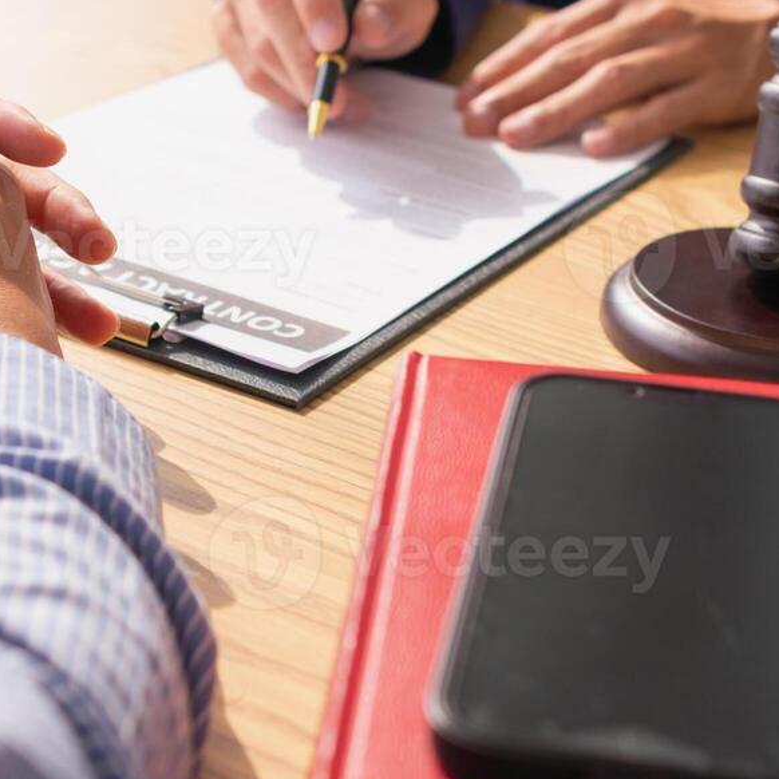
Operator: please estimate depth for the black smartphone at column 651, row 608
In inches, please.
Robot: About 24 in from the camera.
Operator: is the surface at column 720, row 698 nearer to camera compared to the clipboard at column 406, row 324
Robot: Yes.
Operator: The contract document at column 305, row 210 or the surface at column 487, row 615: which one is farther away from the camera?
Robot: The contract document at column 305, row 210 lies farther out.
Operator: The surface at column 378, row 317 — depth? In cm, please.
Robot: About 83 cm from the camera.
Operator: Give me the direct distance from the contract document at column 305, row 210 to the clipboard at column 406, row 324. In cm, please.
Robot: It comes to 10 cm.
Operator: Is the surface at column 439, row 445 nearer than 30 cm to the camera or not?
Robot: No.
